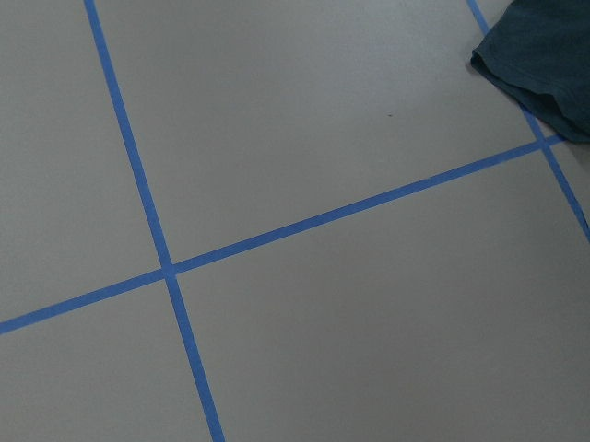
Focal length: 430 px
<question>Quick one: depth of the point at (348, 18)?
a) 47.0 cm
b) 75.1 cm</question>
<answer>a</answer>
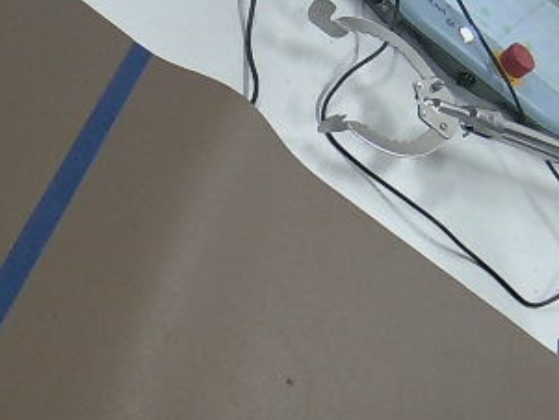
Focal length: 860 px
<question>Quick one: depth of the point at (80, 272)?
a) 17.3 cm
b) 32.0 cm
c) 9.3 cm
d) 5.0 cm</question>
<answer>b</answer>
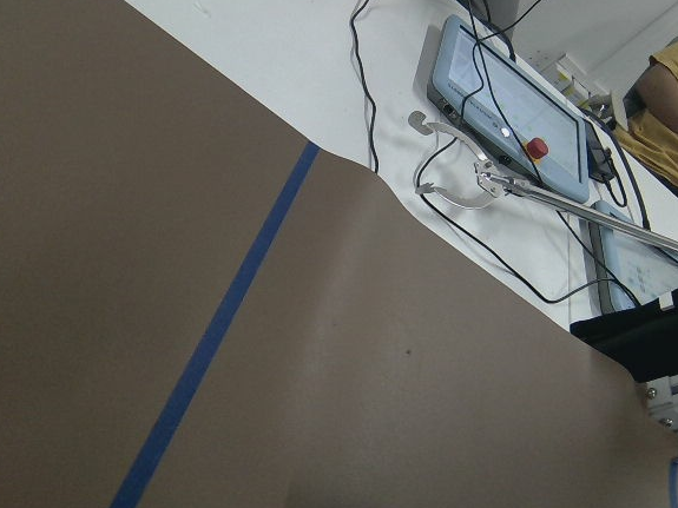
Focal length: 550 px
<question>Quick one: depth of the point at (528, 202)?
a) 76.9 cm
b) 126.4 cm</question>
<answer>a</answer>
